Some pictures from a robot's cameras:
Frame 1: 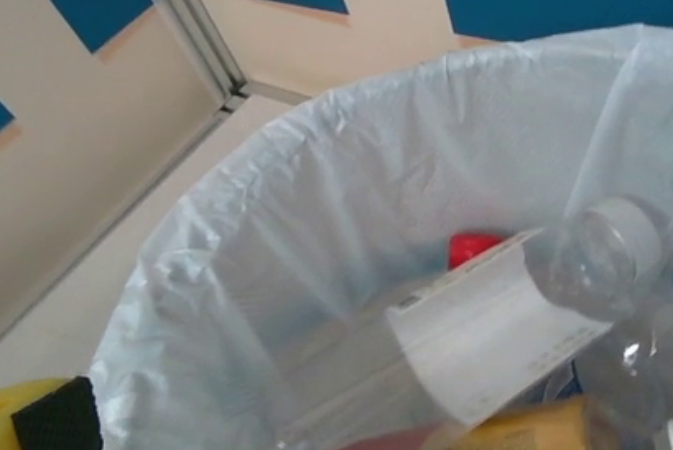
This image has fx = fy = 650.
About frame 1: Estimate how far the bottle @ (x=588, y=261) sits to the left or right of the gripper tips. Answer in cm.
Right 9.0 cm.

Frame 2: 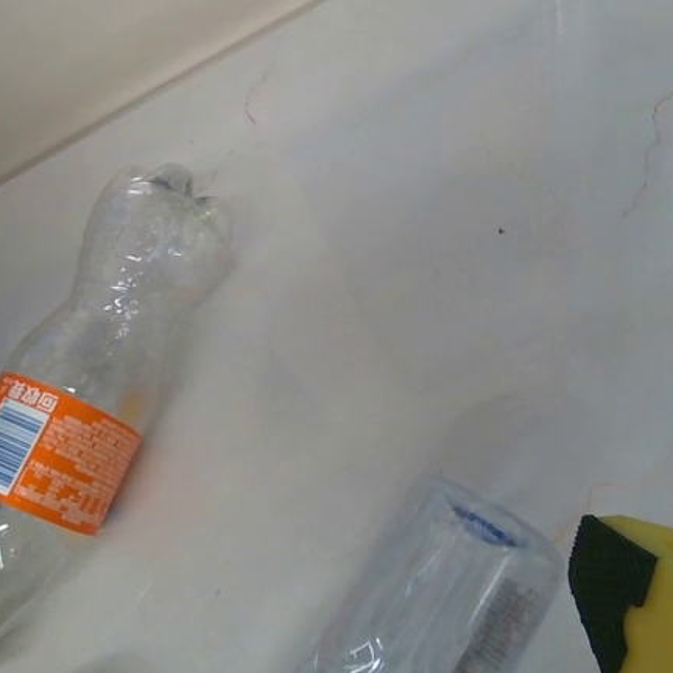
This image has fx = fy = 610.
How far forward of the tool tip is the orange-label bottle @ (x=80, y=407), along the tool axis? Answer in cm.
14.3 cm.

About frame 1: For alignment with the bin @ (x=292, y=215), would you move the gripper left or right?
Left.

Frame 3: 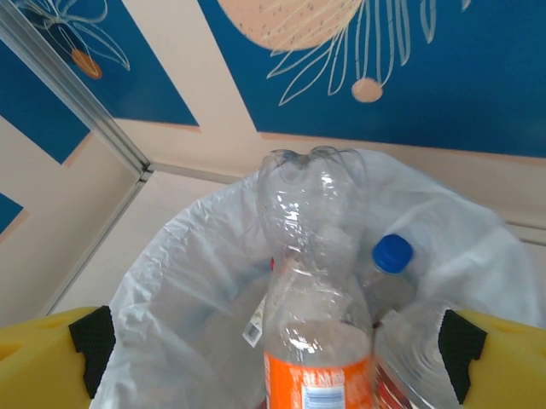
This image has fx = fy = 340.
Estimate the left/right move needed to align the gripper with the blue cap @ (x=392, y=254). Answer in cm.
Right 10.3 cm.

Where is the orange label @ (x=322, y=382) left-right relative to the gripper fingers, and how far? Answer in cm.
Right 2.7 cm.

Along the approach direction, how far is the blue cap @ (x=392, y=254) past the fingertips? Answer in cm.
17.5 cm.

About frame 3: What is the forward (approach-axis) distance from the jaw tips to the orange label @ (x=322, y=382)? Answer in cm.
5.5 cm.

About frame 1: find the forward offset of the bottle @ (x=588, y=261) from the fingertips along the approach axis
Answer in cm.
20.7 cm.

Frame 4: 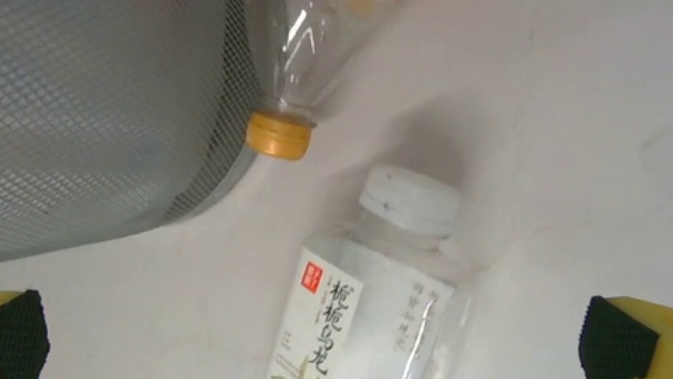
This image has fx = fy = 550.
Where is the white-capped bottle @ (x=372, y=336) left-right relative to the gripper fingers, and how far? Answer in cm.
Right 2.9 cm.

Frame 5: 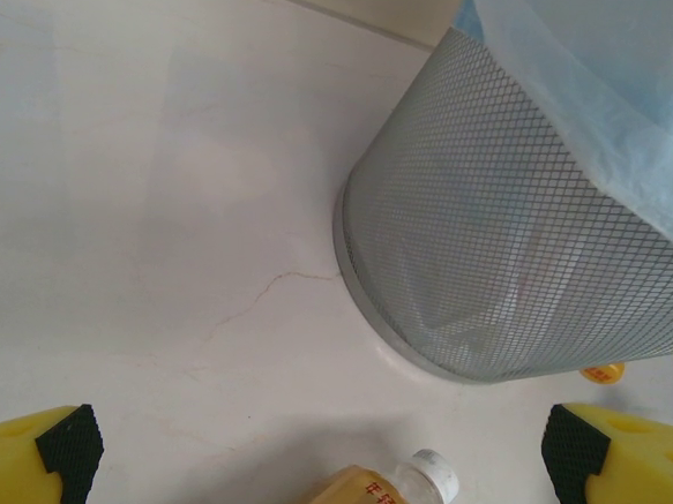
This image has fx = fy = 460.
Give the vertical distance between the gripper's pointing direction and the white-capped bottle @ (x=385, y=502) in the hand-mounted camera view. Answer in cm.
Down 12.3 cm.

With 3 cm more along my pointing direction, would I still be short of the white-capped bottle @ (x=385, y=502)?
Yes.

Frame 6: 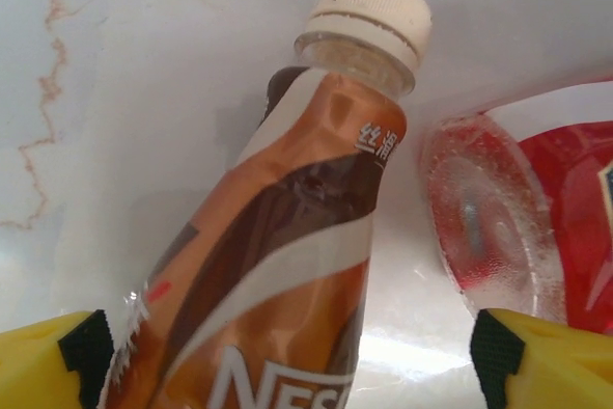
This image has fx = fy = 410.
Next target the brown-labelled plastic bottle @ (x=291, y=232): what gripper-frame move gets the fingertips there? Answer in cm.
Right 0.0 cm, up 2.8 cm, back 0.1 cm.

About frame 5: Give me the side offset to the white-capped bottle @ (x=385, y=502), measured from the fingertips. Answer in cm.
Right 3.3 cm.

